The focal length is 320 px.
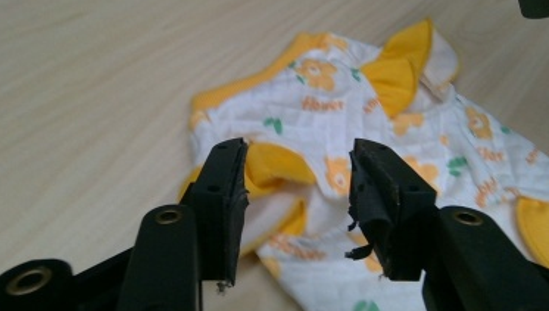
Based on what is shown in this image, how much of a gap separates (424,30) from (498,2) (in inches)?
5.67

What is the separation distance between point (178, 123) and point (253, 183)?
3.14 inches

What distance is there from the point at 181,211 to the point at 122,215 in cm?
12.5

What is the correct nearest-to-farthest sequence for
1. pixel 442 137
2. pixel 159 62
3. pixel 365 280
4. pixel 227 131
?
1. pixel 365 280
2. pixel 227 131
3. pixel 442 137
4. pixel 159 62

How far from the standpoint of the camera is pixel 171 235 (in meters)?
0.066

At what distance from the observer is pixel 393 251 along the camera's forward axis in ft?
0.255

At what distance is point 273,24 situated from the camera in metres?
0.268

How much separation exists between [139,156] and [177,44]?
3.94 inches

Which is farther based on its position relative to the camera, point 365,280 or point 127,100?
point 127,100

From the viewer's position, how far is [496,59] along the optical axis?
27.7 cm

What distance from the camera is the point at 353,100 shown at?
21.1 cm

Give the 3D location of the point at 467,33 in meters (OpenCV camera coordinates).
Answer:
(0.177, -0.113, 0.291)

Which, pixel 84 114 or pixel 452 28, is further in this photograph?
pixel 452 28

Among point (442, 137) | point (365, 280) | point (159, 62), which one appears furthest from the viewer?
point (159, 62)

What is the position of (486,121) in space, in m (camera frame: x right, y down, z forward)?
(0.152, -0.024, 0.229)

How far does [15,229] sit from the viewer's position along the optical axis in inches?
6.63

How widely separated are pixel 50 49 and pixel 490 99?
339 mm

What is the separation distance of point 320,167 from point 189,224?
130 mm

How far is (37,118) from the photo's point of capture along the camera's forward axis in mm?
202

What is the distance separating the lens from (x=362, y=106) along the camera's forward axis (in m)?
0.208

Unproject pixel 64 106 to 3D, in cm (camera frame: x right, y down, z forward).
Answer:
(-13.9, -3.2, 20.8)

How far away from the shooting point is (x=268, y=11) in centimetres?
27.6

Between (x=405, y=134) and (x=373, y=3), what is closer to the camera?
(x=405, y=134)
